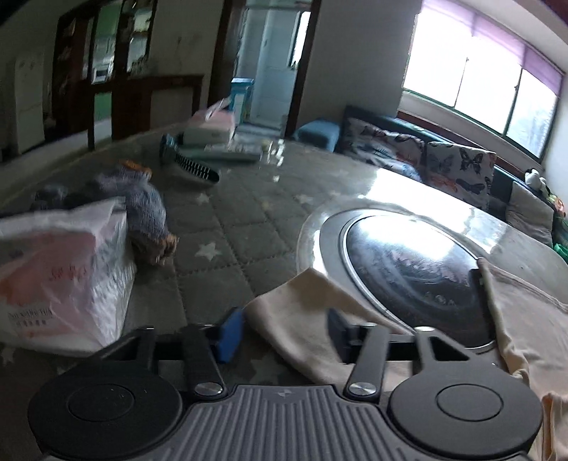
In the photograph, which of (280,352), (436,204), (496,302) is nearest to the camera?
(280,352)

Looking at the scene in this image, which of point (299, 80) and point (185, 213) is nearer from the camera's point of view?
point (185, 213)

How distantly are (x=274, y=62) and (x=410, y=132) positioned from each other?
2768 millimetres

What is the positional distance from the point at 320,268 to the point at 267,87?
163.95 inches

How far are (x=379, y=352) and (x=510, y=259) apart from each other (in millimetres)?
457

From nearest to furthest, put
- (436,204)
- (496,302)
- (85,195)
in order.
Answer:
(85,195)
(496,302)
(436,204)

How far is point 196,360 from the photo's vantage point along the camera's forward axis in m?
0.075

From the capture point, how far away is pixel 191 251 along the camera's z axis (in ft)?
0.717

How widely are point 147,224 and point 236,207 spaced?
129 mm

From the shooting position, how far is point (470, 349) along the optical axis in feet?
0.598

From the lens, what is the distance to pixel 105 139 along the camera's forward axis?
7.426 feet

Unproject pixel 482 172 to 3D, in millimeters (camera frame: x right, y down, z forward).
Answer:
(1486, -580, 1520)

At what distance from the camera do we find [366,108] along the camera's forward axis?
5.789 ft

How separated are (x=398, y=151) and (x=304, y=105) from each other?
82.0cm

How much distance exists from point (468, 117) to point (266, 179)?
9.359ft

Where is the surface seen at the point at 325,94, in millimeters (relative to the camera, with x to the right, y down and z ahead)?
(306, -1205, 1786)

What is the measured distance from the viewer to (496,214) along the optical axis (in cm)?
164.3

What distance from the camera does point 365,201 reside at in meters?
0.378

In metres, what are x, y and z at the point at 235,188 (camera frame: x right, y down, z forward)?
(-0.065, -0.078, 0.328)

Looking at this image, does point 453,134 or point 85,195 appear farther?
point 453,134

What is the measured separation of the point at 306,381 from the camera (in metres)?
0.145

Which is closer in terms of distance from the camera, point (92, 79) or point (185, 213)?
point (185, 213)

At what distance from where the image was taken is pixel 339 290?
0.633 feet
